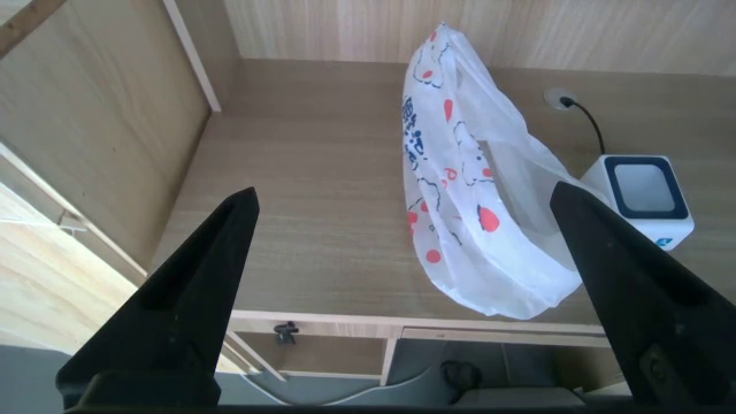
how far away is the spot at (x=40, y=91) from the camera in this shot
32.7 centimeters.
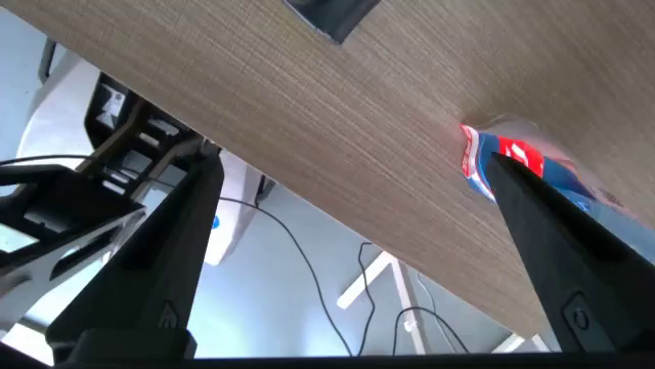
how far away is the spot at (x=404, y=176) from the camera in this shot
28.4 centimeters.
